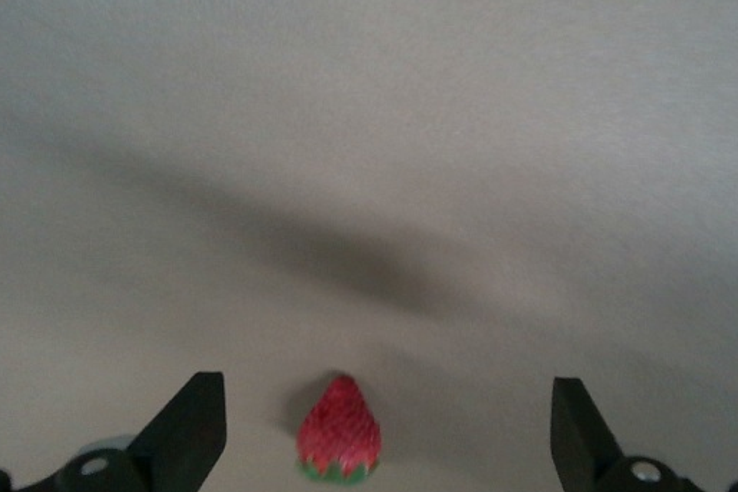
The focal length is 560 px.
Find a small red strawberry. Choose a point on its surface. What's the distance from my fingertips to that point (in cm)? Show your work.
Where the fingertips would meet: at (389, 408), depth ~ 16.4 cm
Small red strawberry: at (340, 431), depth ~ 20.9 cm
Forward = object depth - fingertip depth = 20.9 - 16.4 = 4.5 cm
Right of the fingertips ~ -2.1 cm
Down from the fingertips ~ 2.5 cm
Straight-line distance = sqrt(forward**2 + right**2 + down**2) = sqrt(4.5**2 + (-2.1)**2 + 2.5**2) = 5.6 cm
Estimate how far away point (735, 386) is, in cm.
21.4
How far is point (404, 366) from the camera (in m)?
0.215
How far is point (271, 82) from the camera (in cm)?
19.0
